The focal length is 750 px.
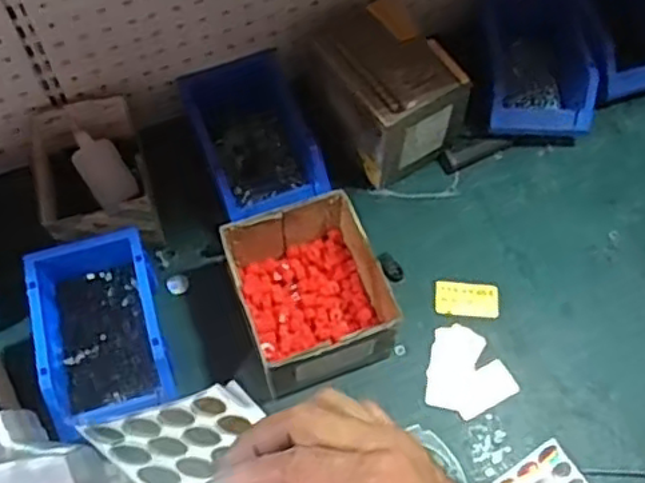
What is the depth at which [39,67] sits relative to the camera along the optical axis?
740mm

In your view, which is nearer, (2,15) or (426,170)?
(2,15)

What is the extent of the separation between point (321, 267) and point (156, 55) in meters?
0.282

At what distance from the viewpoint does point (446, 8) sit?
91.0cm

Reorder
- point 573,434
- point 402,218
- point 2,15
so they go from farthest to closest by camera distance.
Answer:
point 402,218, point 573,434, point 2,15

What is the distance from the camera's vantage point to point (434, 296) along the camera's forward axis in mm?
797

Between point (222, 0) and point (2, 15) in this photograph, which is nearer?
point (2, 15)

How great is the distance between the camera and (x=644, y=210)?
85.2 centimetres

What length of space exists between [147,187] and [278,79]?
190 millimetres

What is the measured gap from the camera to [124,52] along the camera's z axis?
767 millimetres

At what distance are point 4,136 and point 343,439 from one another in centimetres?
60.3

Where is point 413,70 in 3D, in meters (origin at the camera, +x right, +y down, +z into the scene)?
(0.092, -0.174, 0.766)

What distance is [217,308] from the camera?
0.794m

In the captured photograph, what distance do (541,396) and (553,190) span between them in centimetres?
24.2

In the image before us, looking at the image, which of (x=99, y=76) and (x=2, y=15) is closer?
(x=2, y=15)

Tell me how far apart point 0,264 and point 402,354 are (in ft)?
1.517

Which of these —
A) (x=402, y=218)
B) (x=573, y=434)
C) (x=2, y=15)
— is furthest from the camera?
(x=402, y=218)

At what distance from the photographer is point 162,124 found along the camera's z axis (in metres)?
0.855

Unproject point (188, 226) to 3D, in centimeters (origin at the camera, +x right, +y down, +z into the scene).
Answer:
(-15.1, -1.7, 84.4)

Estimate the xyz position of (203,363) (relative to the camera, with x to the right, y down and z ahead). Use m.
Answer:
(-0.121, 0.124, 0.760)

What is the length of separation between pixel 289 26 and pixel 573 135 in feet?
1.133

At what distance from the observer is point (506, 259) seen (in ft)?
2.706

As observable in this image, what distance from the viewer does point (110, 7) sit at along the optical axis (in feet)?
2.334
